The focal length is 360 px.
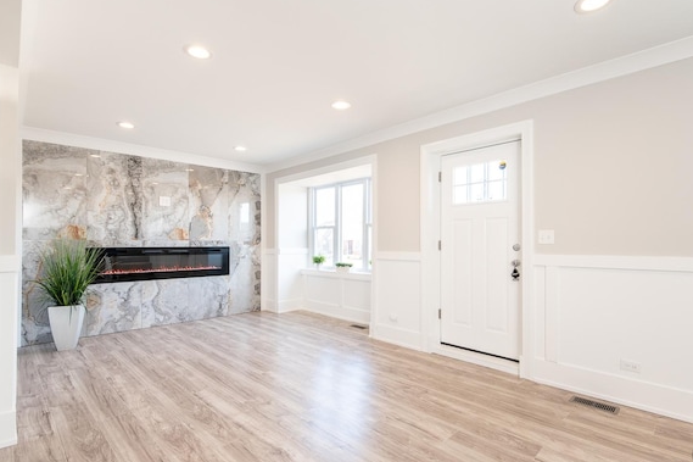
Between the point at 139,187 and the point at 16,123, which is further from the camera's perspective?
the point at 139,187

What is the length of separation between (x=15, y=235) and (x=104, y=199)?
9.01 feet

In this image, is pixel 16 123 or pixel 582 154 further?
pixel 582 154

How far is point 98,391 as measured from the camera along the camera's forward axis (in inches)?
111

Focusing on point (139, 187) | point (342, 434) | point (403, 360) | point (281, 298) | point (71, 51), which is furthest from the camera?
point (281, 298)

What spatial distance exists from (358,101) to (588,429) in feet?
9.98

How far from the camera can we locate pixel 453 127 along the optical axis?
11.7ft

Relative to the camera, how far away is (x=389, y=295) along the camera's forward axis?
4.16m

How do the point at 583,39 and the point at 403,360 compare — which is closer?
the point at 583,39

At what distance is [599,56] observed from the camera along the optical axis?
249cm

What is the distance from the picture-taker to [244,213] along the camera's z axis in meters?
6.00

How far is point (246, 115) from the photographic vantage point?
375cm

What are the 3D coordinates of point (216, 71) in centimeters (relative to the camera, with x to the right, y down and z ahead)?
(-99, -121, 280)

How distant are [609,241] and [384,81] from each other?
83.0 inches

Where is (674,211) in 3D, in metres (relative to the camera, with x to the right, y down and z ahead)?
(2.18, -0.13, 2.30)

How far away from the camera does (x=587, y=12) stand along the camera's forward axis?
2.03 m

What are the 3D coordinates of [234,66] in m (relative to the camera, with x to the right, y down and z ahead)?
(-0.83, -1.21, 2.72)

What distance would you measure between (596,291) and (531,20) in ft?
6.36

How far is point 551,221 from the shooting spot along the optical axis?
9.36 feet

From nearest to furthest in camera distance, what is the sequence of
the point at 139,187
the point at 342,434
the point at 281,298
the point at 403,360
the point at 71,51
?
1. the point at 342,434
2. the point at 71,51
3. the point at 403,360
4. the point at 139,187
5. the point at 281,298

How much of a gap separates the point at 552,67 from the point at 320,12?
5.83ft

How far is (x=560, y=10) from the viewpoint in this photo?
2.01 metres

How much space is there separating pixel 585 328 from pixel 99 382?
3.92 meters
